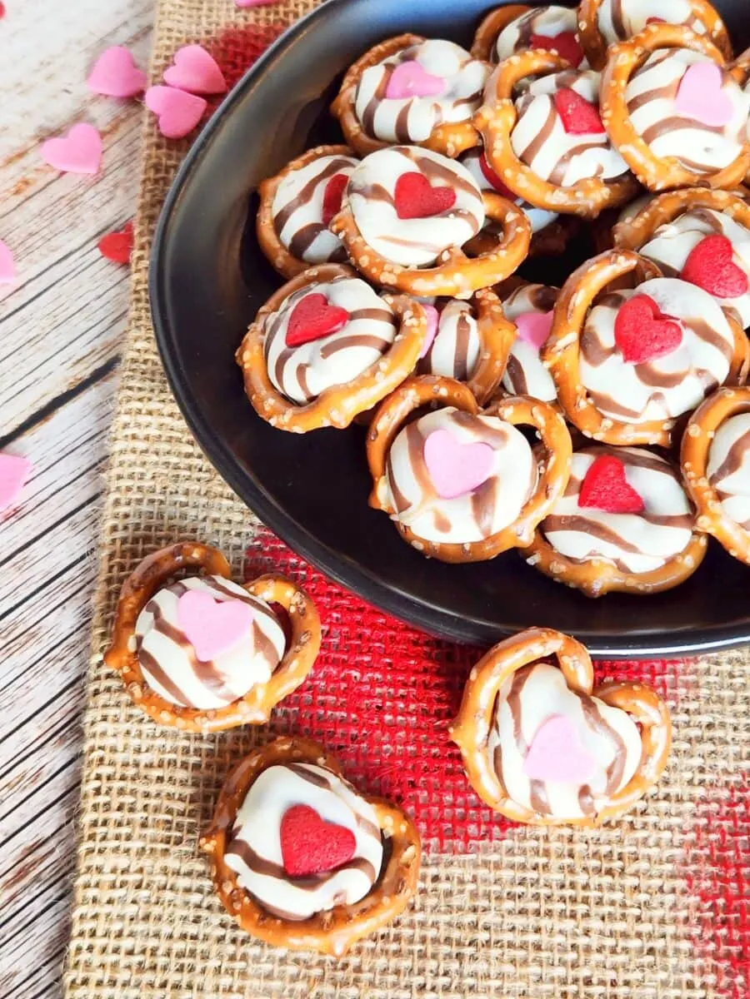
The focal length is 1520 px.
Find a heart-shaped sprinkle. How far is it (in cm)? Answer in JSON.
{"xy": [559, 753], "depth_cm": 29.4}
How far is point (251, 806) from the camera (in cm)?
29.7
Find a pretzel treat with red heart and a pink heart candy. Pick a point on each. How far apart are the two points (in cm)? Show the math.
Pretzel treat with red heart: at (309, 850), depth ≈ 28.9 cm
Pink heart candy: at (212, 623), depth ≈ 29.9 cm
Difference in the image plane ≈ 4.7 cm
Depth difference = 29.9 − 28.9 = 1.0 cm
Total distance = √(difference in the image plane² + depth difference²) = √(4.7² + 1.0²) = 4.8 cm
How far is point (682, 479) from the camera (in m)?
0.303
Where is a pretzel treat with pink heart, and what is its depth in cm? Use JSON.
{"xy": [557, 733], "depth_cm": 29.5}
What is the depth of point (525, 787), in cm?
29.7
